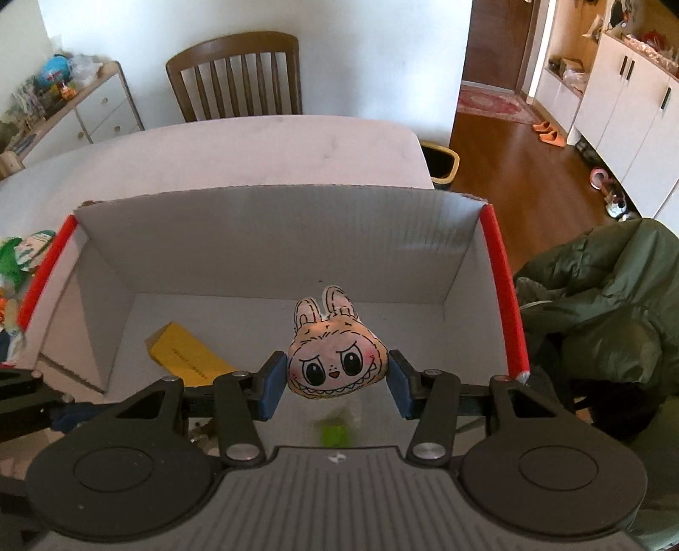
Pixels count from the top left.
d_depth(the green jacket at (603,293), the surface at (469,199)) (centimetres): 20.1
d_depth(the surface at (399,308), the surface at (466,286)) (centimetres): 5.9
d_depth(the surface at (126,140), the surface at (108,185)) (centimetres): 6.8
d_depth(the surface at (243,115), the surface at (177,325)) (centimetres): 77.5
